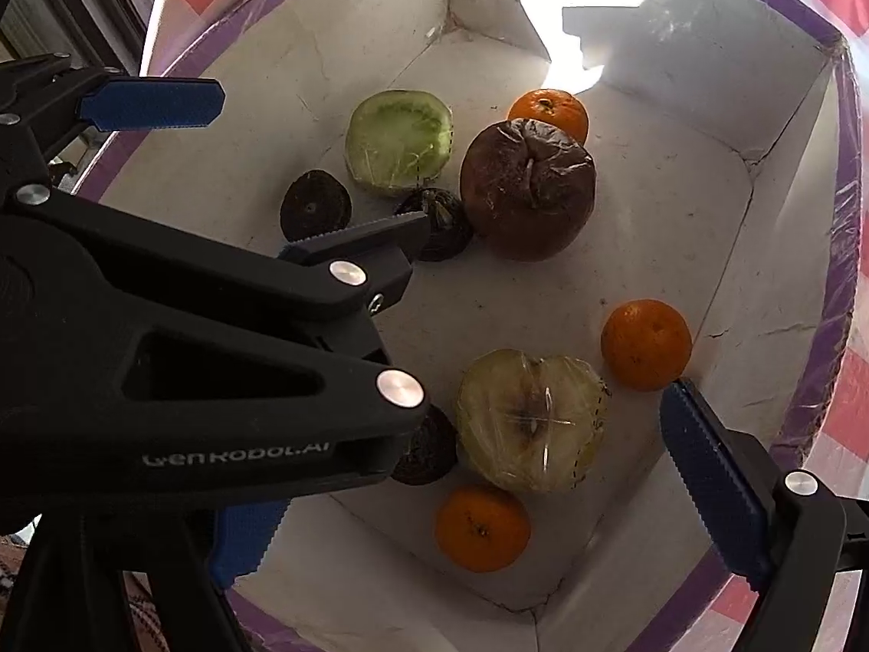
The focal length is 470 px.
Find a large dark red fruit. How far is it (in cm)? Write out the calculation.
Position in the image: (526, 179)
Edge pixels: (527, 119), (527, 260)
Apparent span = 260 − 119 = 141 px
True span ≈ 6.5 cm
Distance = focal length × true span / apparent span = 470 × 6.5 / 141 = 21.7 cm
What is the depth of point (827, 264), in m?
0.132
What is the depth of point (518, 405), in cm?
17.5
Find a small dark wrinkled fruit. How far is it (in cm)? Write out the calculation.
Position in the image: (450, 238)
Edge pixels: (418, 189), (454, 255)
Apparent span = √((454 − 418)² + (255 − 189)²) = 75 px
True span ≈ 3.8 cm
Distance = focal length × true span / apparent span = 470 × 3.8 / 75 = 23.8 cm
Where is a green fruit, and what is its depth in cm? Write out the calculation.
Position in the image: (398, 138)
Edge pixels: (345, 142), (451, 142)
Apparent span = 451 − 345 = 106 px
True span ≈ 5.7 cm
Distance = focal length × true span / apparent span = 470 × 5.7 / 106 = 25.3 cm
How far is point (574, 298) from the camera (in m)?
0.236
